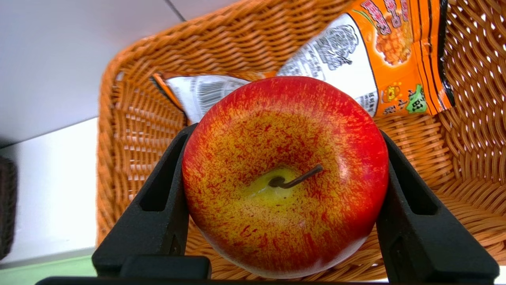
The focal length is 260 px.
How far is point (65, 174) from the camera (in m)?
0.327
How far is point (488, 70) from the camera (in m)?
0.156
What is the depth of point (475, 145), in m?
0.174
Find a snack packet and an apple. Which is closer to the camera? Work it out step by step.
Snack packet: pixel (373, 54), depth ≈ 16.9 cm
Apple: pixel (285, 155), depth ≈ 8.0 cm
Compare the depths: 8.0 < 16.9
Closer to the camera: apple
